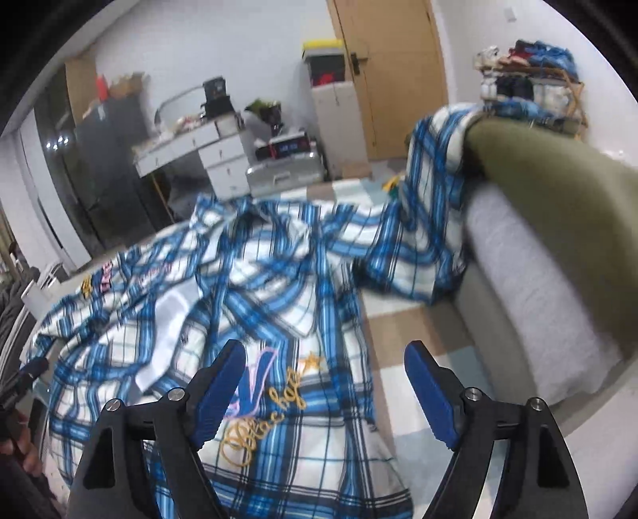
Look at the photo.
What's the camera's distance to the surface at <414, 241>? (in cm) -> about 26.9 centimeters
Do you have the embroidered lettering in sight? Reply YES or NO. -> YES
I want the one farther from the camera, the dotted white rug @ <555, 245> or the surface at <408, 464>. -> no dotted white rug visible
